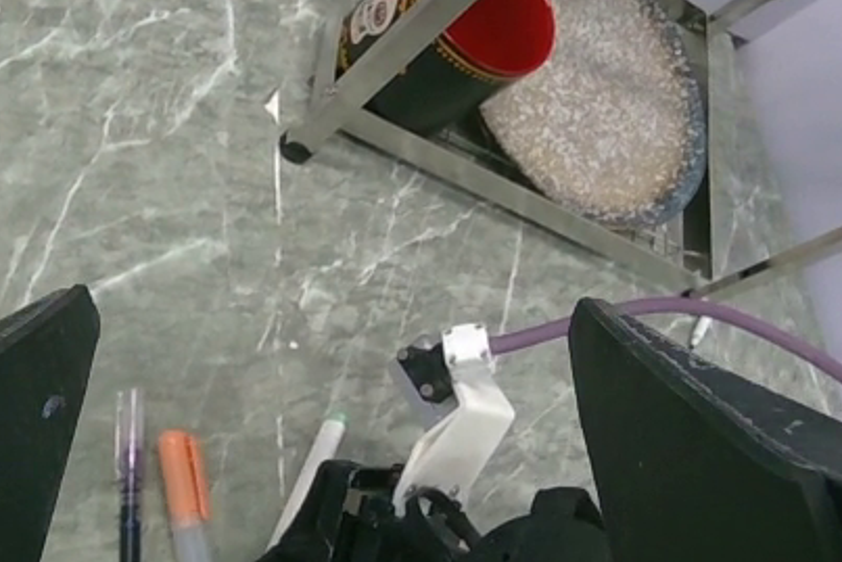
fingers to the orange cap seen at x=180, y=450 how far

The fingertips are 27.9 centimeters from the orange cap seen at x=180, y=450.

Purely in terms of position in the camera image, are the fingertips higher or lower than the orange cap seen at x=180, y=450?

The fingertips are higher in the camera image.

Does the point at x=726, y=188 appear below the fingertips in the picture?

No.

